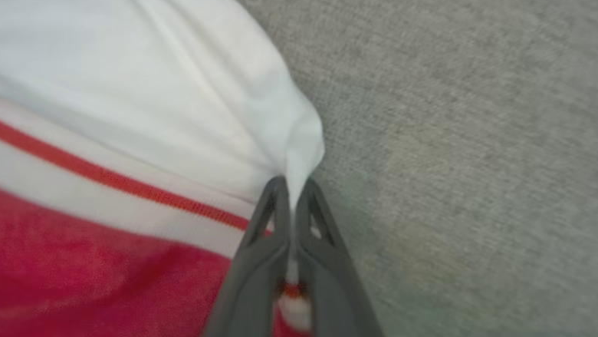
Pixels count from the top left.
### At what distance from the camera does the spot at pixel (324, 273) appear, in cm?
6.9 centimeters.

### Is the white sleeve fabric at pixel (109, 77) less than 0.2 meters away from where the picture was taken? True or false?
True.

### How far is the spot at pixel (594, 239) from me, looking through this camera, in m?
0.103 meters.

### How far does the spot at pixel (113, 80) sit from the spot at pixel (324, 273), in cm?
7.7 centimeters.

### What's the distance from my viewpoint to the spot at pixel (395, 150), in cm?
10.4 centimeters.

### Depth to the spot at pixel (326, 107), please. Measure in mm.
104 millimeters.

